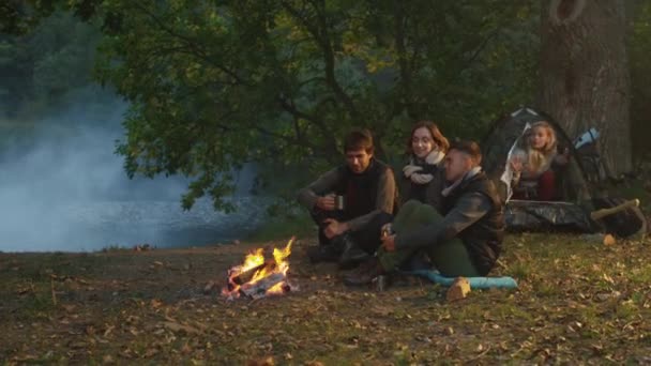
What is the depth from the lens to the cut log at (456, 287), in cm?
861.7
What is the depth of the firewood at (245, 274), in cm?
914.8
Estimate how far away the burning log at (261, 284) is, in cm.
906.2
